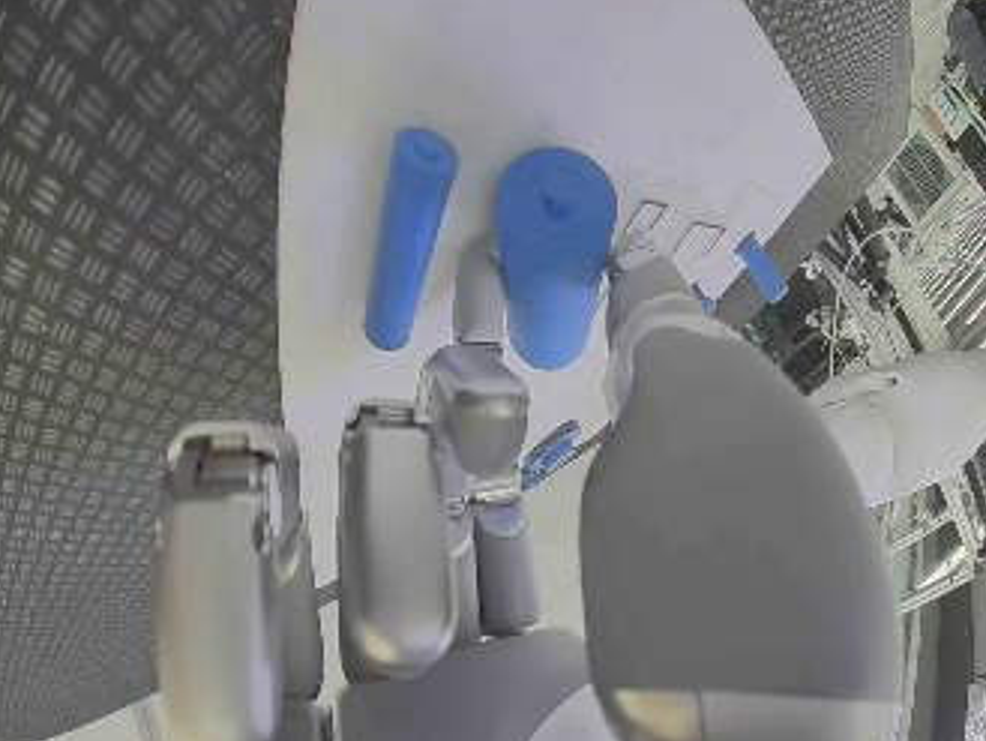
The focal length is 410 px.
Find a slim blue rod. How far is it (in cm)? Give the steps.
Pixel: (412, 232)
Edges: (389, 350), (429, 129)
Apparent size = √((429 - 389)² + (350 - 129)²) = 225 px
Actual size ≈ 4.8 cm
Depth = focal length · actual size / apparent size = 410 · 4.8 / 225 = 8.7 cm
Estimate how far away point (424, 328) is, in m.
0.139
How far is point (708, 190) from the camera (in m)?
0.185
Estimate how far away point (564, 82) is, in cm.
9.6
